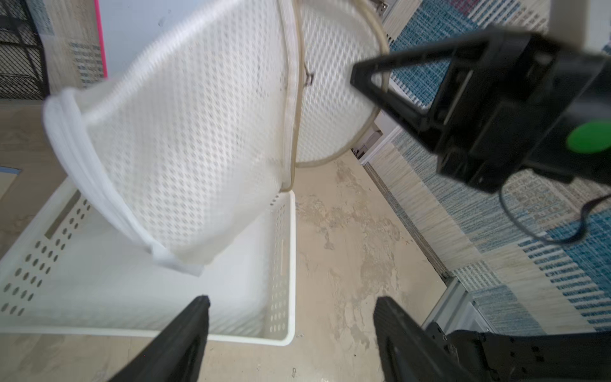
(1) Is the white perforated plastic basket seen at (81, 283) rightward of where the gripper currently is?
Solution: no
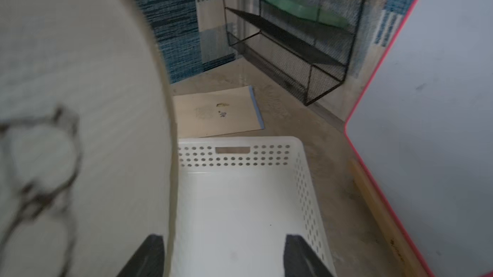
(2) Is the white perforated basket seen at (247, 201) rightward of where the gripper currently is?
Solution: yes
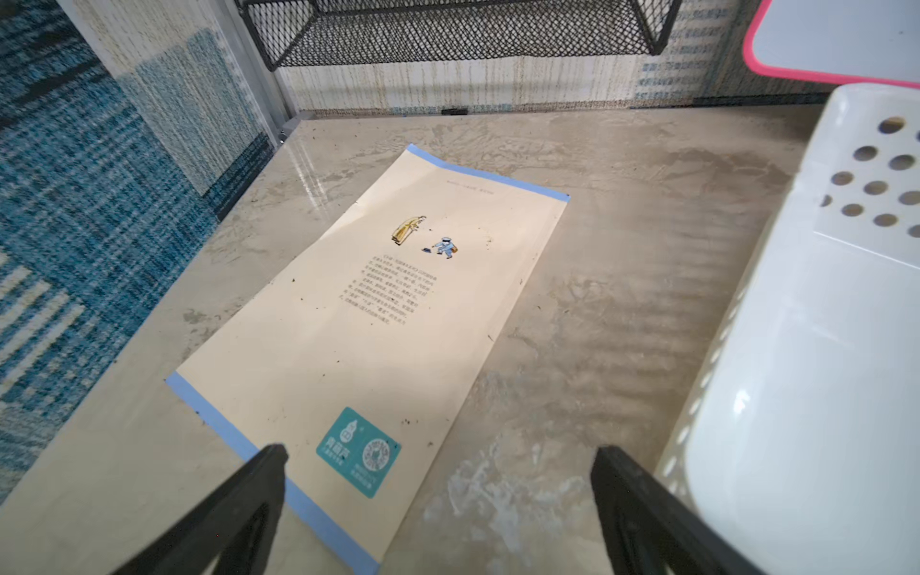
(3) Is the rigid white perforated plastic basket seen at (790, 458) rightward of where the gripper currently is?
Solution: yes
